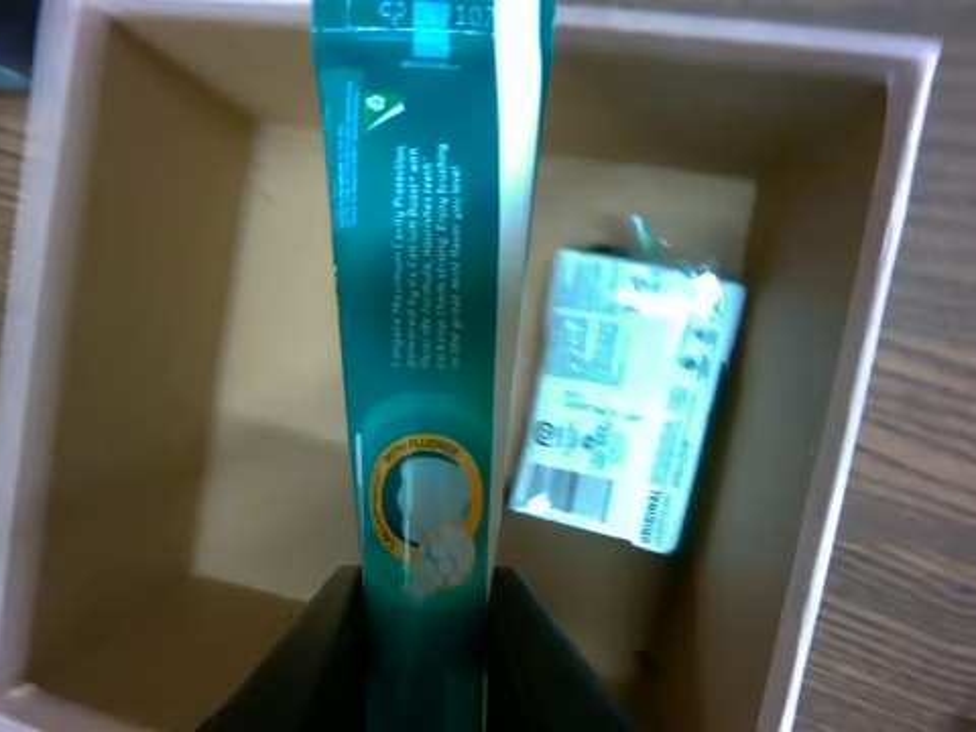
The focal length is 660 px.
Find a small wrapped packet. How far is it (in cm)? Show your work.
Position in the image: (627, 407)
Endpoints: (603, 533), (652, 261)
Span in the image = sqrt((652 - 603)^2 + (533 - 261)^2) = 276 px
Physical span: about 8.4 cm
Distance = focal length * physical span / span in the image = 660 * 8.4 / 276 = 20.1 cm
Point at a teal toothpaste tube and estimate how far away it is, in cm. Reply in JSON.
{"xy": [428, 306], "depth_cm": 7.1}
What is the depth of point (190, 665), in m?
0.203
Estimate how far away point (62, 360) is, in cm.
17.8
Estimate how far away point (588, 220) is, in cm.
22.6
